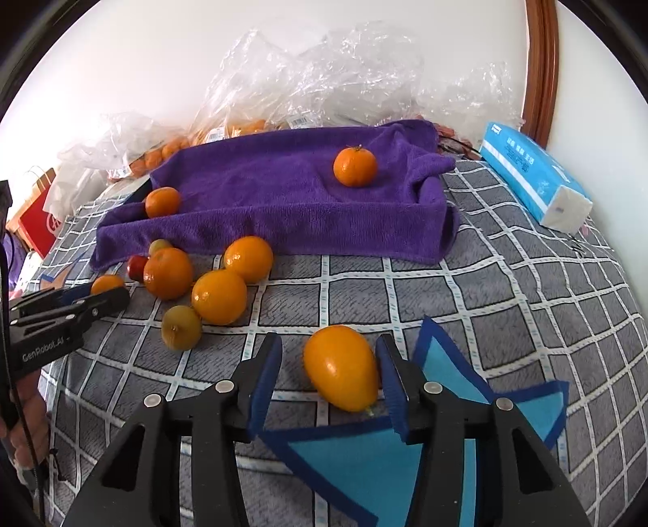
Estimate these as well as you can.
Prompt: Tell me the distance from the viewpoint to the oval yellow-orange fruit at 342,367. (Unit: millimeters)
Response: 99

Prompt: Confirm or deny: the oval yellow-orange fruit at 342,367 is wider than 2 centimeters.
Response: Yes

